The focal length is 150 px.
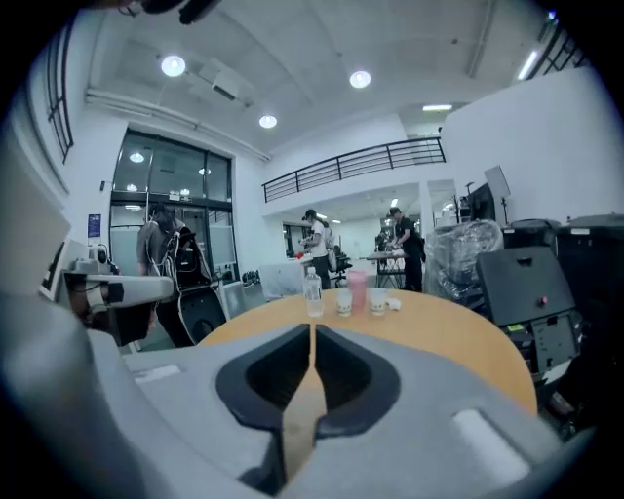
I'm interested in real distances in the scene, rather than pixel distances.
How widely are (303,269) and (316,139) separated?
15.110 ft

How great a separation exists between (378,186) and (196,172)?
5.345 metres

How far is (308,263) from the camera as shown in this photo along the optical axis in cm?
251.6

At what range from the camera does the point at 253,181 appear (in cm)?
482.3

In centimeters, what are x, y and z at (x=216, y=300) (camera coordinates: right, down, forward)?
(-69.4, 37.0, 92.1)

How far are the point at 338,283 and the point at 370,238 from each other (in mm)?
4392

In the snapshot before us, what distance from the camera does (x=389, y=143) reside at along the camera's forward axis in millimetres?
3431

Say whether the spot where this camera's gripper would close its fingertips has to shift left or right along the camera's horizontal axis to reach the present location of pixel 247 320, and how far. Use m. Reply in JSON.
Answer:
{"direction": "left", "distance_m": 0.276}

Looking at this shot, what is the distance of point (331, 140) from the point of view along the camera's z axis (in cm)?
422.6

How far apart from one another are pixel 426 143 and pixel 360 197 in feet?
8.653

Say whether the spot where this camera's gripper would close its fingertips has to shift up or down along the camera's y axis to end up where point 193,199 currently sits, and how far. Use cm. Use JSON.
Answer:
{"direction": "up", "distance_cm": 142.1}

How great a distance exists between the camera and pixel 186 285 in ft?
2.644

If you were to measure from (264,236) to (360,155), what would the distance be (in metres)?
4.199

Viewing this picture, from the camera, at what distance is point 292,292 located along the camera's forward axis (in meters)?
2.506

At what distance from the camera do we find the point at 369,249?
7099 millimetres

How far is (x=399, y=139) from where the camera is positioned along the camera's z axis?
3.425 metres

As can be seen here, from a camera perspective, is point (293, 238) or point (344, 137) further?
point (293, 238)

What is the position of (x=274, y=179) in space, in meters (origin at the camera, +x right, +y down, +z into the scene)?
(-1.424, -2.553, 5.012)

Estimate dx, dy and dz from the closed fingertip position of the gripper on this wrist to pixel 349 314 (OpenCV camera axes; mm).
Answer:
(150, 204, 440)

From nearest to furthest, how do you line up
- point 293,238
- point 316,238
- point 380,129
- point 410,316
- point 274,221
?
point 410,316, point 316,238, point 380,129, point 274,221, point 293,238

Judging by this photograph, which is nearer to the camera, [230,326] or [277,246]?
[230,326]

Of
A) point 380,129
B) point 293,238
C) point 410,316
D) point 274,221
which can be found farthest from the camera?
point 293,238

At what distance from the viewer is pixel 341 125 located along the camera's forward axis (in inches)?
159.09

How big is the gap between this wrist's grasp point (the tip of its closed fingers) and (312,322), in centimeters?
47.6

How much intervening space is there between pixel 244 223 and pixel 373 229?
5.786 metres

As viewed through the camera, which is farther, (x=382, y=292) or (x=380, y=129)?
(x=380, y=129)

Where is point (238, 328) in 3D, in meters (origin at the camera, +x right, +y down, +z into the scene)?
(-0.289, 0.307, 0.492)
